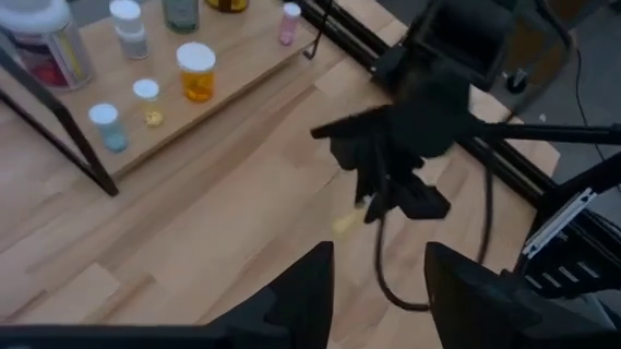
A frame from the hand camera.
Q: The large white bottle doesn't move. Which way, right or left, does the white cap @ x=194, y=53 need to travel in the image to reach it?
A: Left
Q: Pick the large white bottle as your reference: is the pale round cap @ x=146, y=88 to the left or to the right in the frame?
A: Right
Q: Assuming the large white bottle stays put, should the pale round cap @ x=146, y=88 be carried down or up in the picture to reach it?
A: Up
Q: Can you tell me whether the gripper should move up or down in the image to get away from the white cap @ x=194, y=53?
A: Down
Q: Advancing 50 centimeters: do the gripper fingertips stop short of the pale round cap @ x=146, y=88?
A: No
